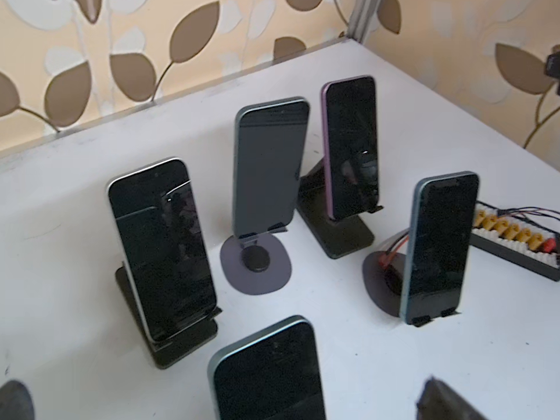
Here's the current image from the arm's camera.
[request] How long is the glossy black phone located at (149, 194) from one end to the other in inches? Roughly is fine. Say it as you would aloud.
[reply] six inches
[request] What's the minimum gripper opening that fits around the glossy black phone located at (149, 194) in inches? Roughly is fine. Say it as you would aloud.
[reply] three inches
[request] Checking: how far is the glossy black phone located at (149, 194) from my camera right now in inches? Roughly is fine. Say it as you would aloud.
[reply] twelve inches
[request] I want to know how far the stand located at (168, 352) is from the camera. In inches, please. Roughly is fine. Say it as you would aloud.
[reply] fifteen inches
